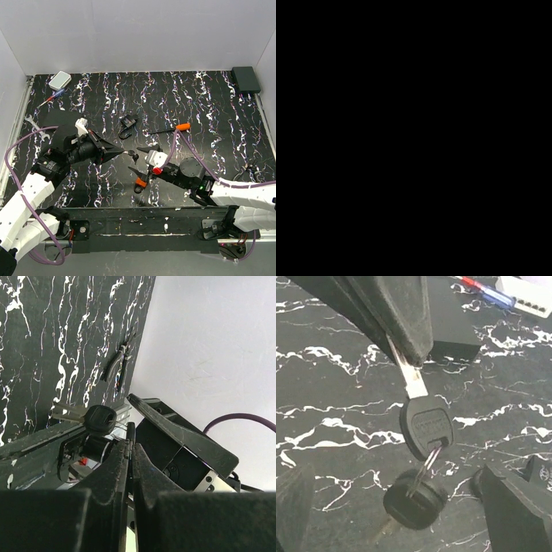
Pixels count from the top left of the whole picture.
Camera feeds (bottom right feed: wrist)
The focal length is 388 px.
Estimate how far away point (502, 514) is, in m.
0.115
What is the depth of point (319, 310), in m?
0.506
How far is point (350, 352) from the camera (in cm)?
47.3
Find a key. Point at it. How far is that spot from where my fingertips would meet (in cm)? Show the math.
Where the fingertips would meet: pixel (382, 466), depth: about 14.9 cm
Key: pixel (428, 425), depth: about 14.0 cm
Forward = object depth - fingertip depth = 14.0 - 14.9 = -0.9 cm
Right of the fingertips: about 1.7 cm
Down from the fingertips: about -1.6 cm
Distance = sqrt(forward^2 + right^2 + down^2) = sqrt((-0.9)^2 + 1.7^2 + (-1.6)^2) = 2.5 cm
